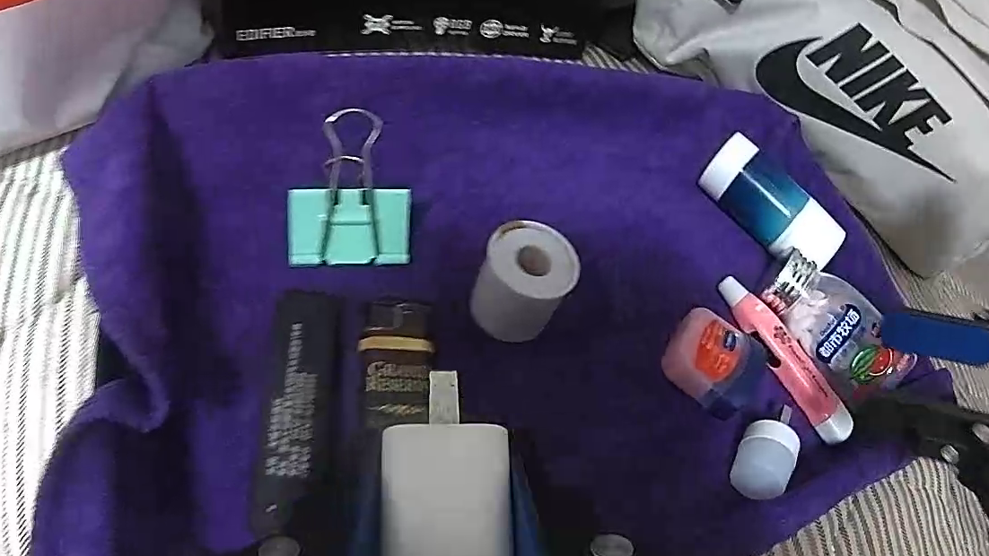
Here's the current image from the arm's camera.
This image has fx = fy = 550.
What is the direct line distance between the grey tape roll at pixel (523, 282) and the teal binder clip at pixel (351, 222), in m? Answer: 0.062 meters.
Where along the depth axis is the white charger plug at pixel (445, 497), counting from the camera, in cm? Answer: 9.9 centimeters.
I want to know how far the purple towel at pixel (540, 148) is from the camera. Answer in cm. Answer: 24.0 centimeters.
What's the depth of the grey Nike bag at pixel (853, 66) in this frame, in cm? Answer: 22.1 centimeters.
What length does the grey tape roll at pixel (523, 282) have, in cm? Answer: 4.1 centimeters.
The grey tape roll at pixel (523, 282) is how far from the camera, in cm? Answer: 16.6 centimeters.
